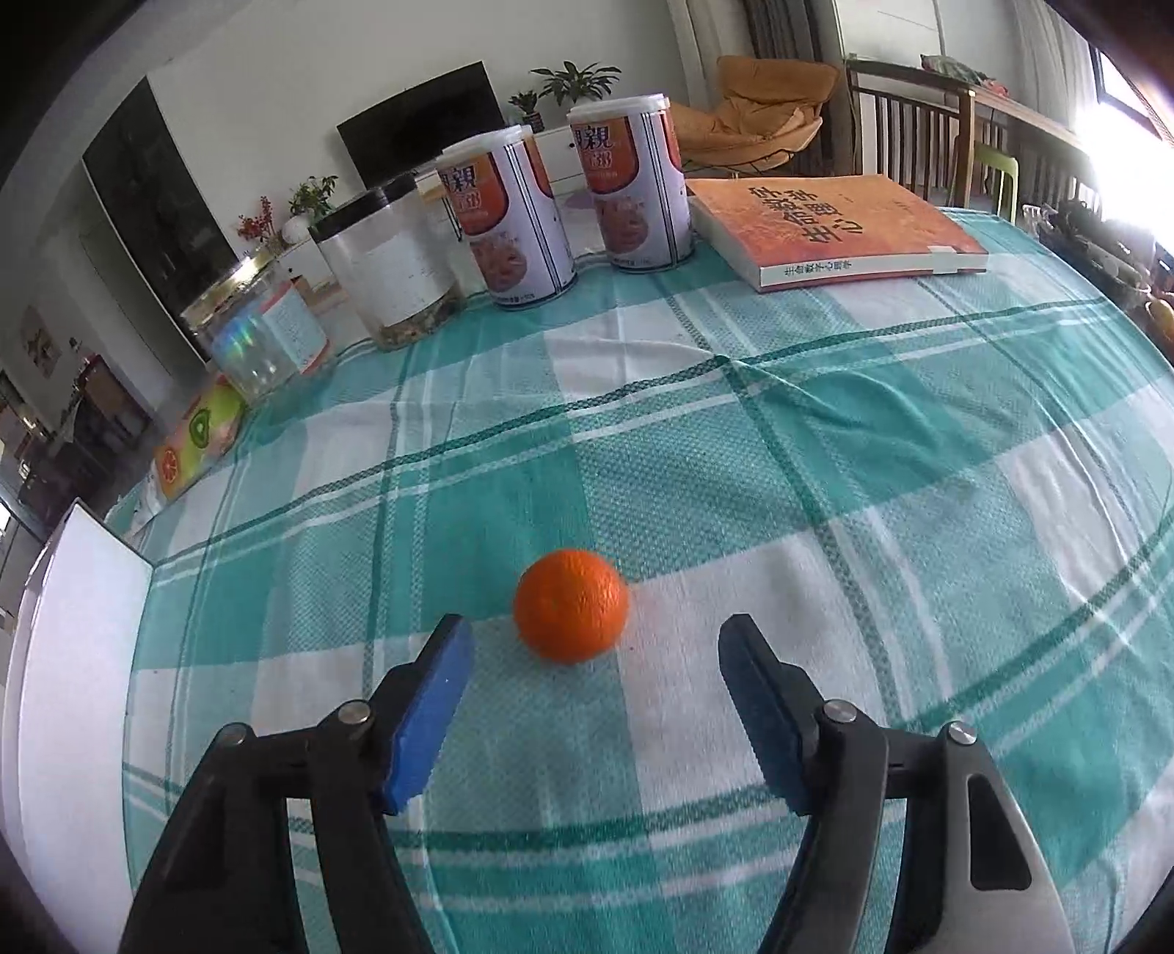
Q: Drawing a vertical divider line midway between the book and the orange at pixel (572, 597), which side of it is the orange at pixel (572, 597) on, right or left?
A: left
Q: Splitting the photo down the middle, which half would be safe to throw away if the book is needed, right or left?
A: left
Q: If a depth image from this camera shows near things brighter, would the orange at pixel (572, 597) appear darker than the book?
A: no
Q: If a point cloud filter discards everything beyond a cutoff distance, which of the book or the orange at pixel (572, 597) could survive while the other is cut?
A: the orange
